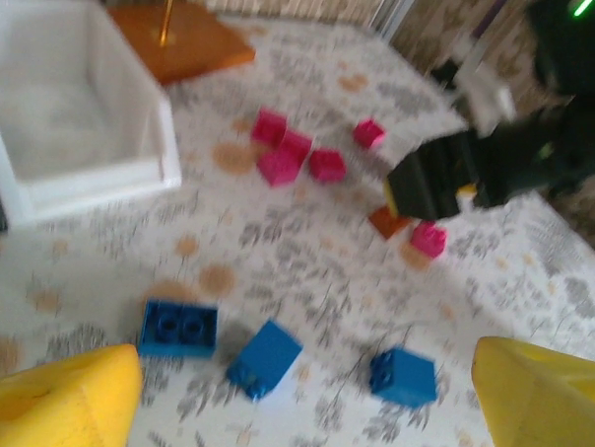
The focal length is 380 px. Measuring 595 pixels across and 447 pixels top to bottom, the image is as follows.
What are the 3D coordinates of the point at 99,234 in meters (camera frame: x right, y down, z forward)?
(-0.152, 0.008, 0.292)

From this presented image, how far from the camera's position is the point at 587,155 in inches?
9.30

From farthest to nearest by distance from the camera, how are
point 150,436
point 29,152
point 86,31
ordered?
point 86,31 → point 29,152 → point 150,436

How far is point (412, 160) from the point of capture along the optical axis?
299 millimetres

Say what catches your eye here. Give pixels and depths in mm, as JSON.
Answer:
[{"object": "table", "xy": [276, 259], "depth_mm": 344}]

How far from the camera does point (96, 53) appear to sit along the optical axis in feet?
1.13

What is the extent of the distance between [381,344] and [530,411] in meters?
0.27

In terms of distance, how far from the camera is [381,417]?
294mm

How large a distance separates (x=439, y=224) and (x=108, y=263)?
0.37 m

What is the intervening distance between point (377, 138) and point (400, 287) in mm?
205

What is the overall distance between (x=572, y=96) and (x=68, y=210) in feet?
1.09

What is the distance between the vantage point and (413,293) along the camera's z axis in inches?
15.12

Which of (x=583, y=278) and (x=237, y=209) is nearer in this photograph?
(x=237, y=209)

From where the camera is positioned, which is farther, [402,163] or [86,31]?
[86,31]

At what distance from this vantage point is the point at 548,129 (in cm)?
25.1

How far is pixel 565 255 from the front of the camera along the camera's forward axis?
0.55 metres

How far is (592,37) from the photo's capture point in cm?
20.4

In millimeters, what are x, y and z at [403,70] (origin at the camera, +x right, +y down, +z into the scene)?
(198, -286, 712)
